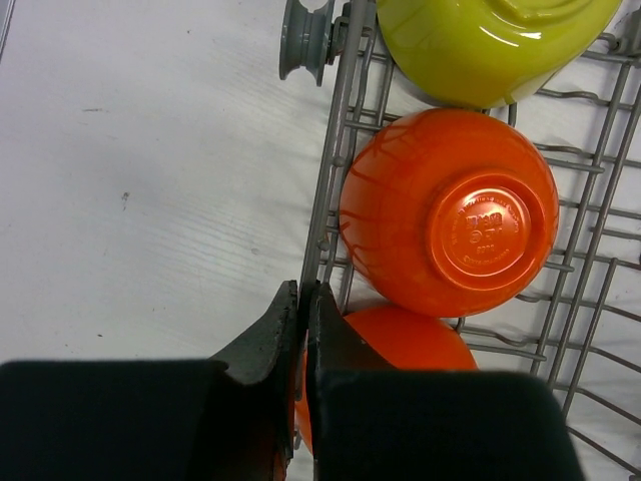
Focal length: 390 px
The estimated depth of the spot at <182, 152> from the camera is 8.2 in.
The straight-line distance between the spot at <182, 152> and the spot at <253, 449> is 7.2 in.
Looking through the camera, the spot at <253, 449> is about 2.3 in away.
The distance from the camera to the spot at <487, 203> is 6.0 in.
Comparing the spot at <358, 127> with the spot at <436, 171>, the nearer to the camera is the spot at <436, 171>.
